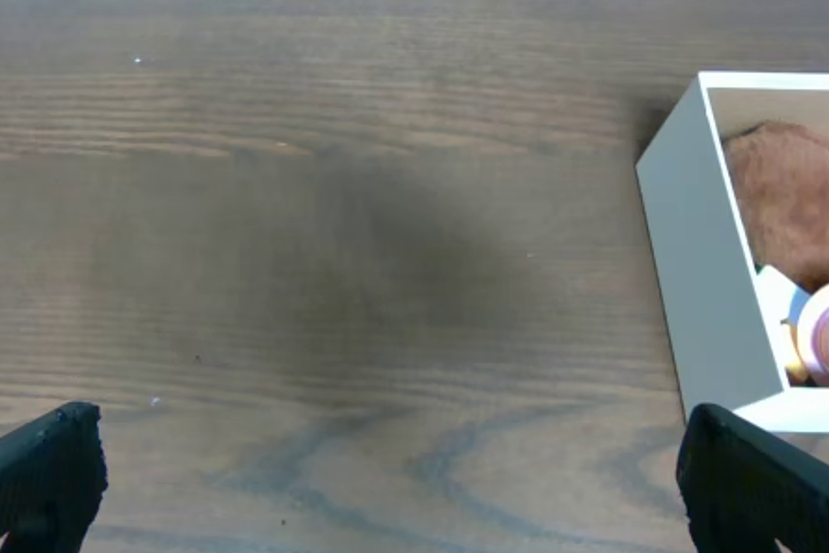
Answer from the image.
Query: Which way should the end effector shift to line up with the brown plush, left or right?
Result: Right.
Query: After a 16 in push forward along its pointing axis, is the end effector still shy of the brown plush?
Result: Nope.
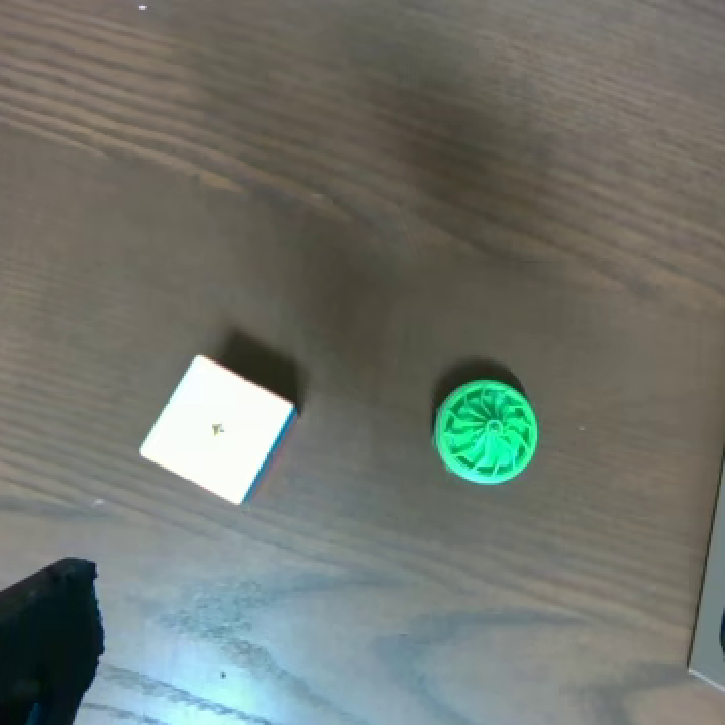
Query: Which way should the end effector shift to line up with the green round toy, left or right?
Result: Right.
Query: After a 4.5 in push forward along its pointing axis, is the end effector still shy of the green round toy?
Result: Yep.
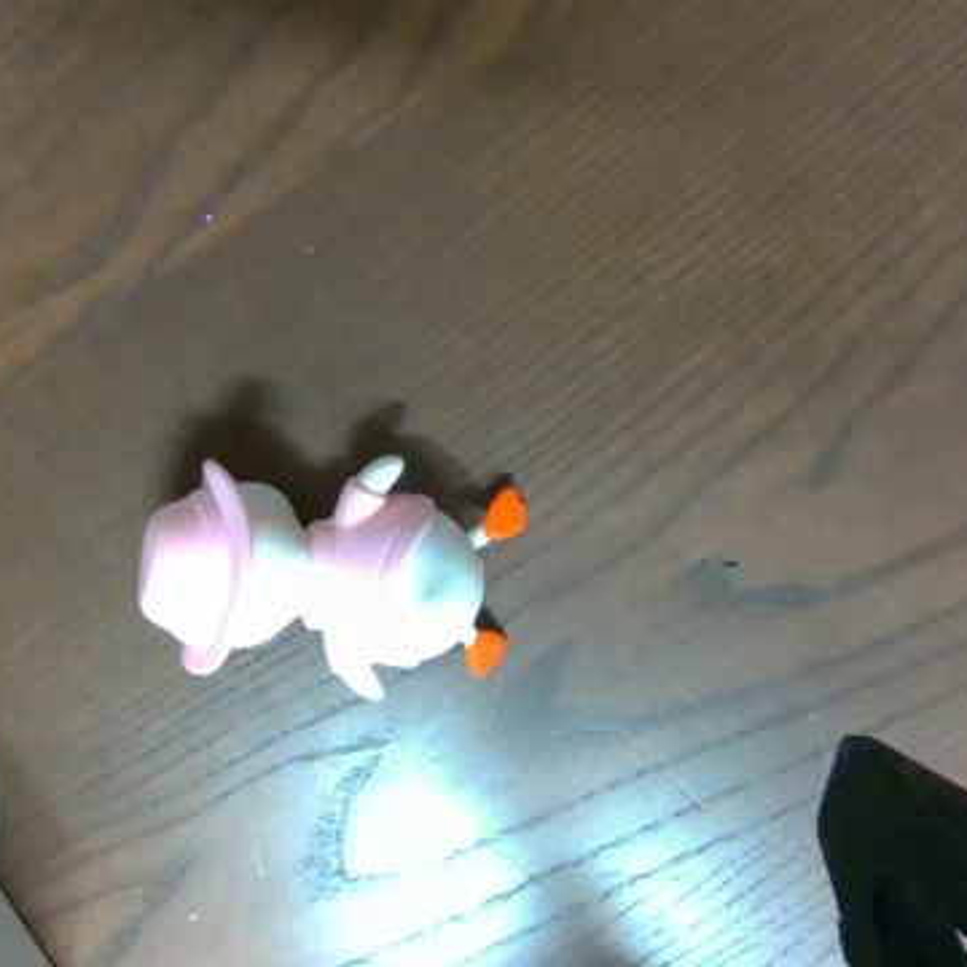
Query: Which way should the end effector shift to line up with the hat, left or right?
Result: Left.
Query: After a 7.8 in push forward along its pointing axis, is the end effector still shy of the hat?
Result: Nope.
